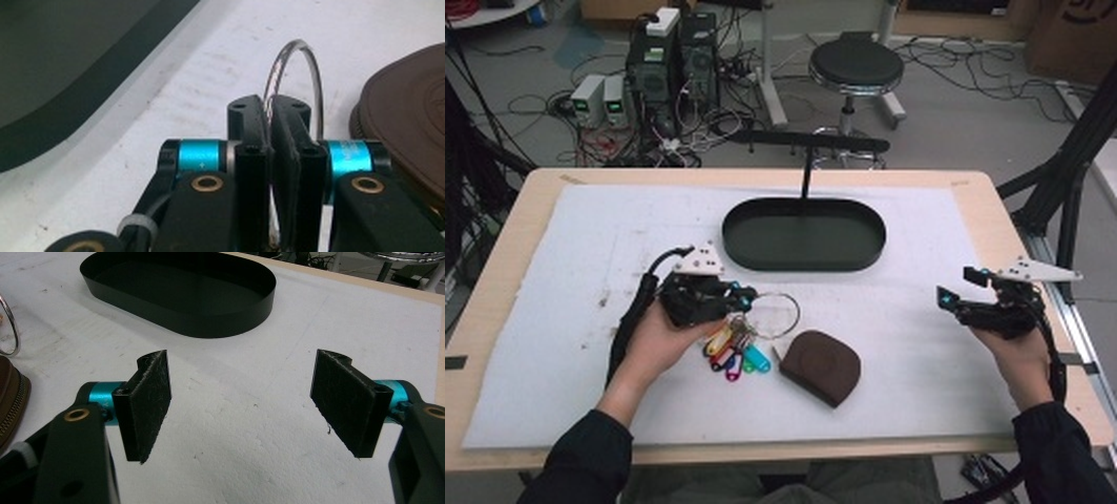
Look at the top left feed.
Is it more than 8 cm from the camera to pixel <435, 178>? Yes or no?
yes

How much more depth does pixel <198, 9> have than pixel <280, 138>? Reply in plain English.
About 17.6 cm.

For this image, is pixel <175, 29> less than 19 cm away from the camera? Yes or no?
no

Compute the depth of pixel <222, 232> in camera coordinates. Reply in plain English.
It's about 6.1 cm away.

Which of pixel <168, 44> and pixel <144, 212> is the camera farther from? Reply in plain English.
That would be pixel <168, 44>.

Give the 3D distance separating pixel <222, 232> and pixel <144, 212>. Reply in plain English.
approx 2.0 cm

